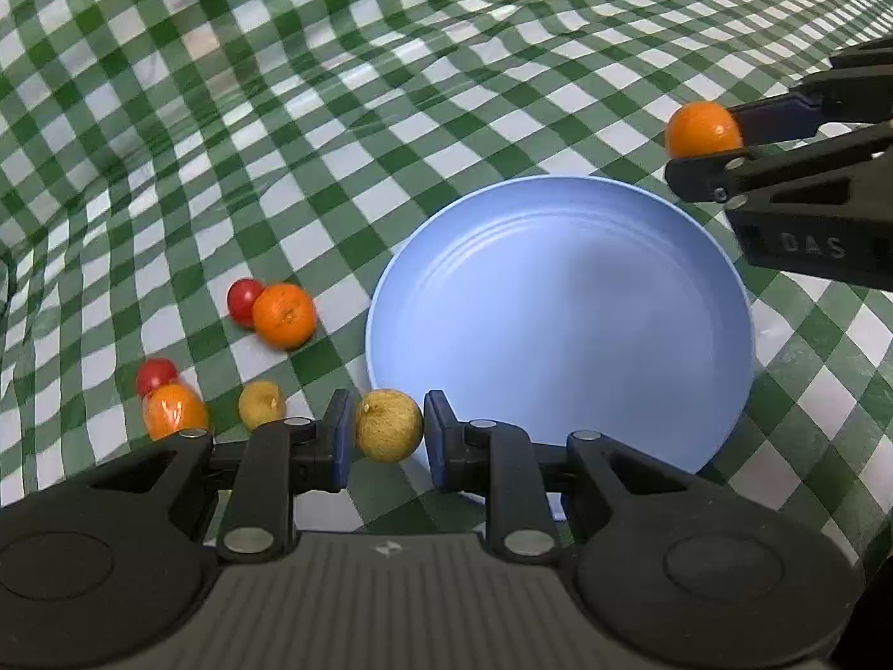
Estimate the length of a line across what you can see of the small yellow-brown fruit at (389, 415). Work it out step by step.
Real size ≈ 2.3 cm
Endpoints: (389, 389), (389, 463)
Size in pixels = 463 - 389 = 74 px
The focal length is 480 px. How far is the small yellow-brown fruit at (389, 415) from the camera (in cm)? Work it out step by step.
Depth = focal length * real size / size in pixels = 480 * 2.3 / 74 = 14.9 cm
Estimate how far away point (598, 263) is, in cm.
25.7
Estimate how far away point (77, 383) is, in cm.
29.8
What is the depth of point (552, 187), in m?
0.278
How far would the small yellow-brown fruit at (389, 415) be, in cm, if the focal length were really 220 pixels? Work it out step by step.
Depth = focal length * real size / size in pixels = 220 * 2.3 / 74 = 6.8 cm
